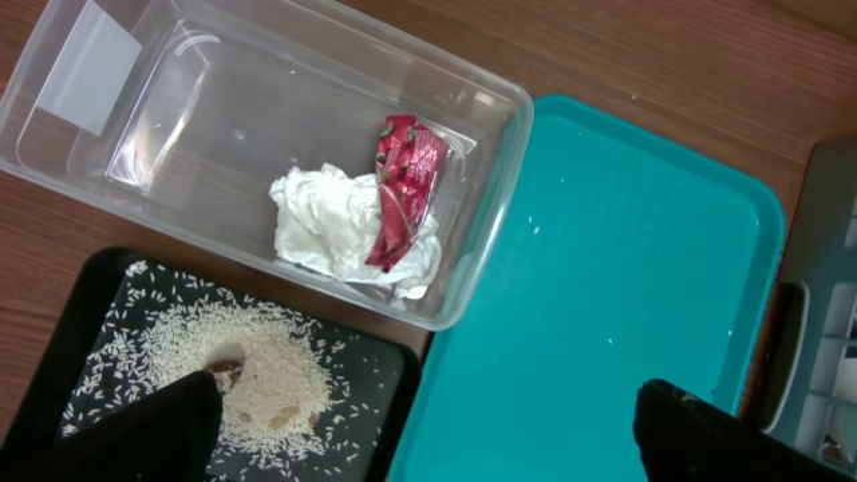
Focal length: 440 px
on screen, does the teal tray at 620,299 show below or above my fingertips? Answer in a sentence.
The teal tray at 620,299 appears above the fingertips in the image.

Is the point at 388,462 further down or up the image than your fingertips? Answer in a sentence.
The point at 388,462 is further down in the image.

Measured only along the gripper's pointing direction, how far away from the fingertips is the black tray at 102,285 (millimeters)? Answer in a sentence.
The approach depth from the fingertips to the black tray at 102,285 is about 229 millimeters.

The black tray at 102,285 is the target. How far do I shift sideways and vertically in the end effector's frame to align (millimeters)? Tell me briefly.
It's 267 millimeters left and 115 millimeters down.

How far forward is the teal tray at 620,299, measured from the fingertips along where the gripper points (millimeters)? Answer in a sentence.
Only counting the approach direction, the teal tray at 620,299 is forward of the fingertip plane by 282 millimeters.

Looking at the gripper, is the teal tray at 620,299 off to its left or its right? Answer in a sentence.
With the gripper as reference, the teal tray at 620,299 sits to the right.

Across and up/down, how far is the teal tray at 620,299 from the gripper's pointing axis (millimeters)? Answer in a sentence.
It's 184 millimeters right and 162 millimeters down in the gripper's frame.

